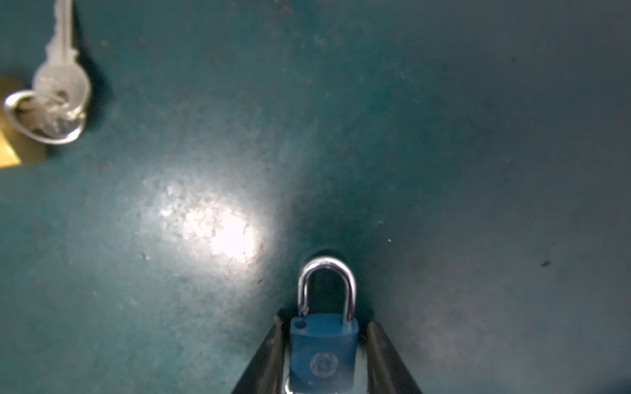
Q: Compute the depth of the dark green mat at (493, 139) in camera coordinates. Tell me briefly.
A: Roughly 0.080 m.
Q: I'm wondering how far the dark green mat at (493, 139) is from the small blue padlock at (323, 354). Tell me briefly.
A: About 0.090 m apart.
Q: What's the depth to the small blue padlock at (323, 354)? Tell me briefly.
A: 0.084 m or so.
